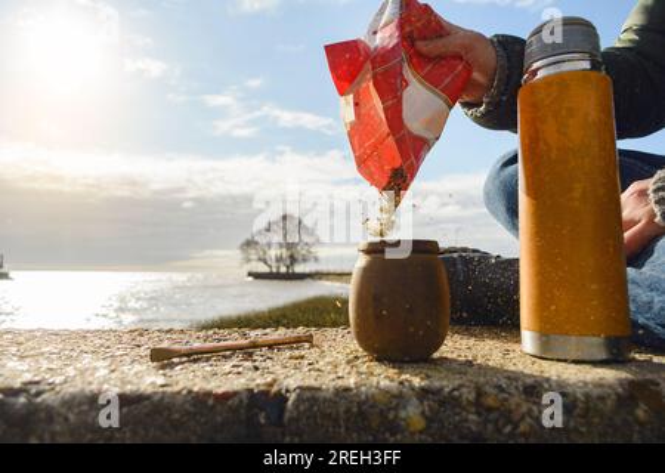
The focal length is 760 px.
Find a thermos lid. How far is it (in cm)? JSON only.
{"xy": [562, 40], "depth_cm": 63.8}
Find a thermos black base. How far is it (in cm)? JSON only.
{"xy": [577, 348], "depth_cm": 62.1}
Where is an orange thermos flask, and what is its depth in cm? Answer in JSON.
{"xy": [569, 201], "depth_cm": 62.3}
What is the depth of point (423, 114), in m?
0.68
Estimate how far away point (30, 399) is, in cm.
55.8
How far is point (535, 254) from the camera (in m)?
0.64
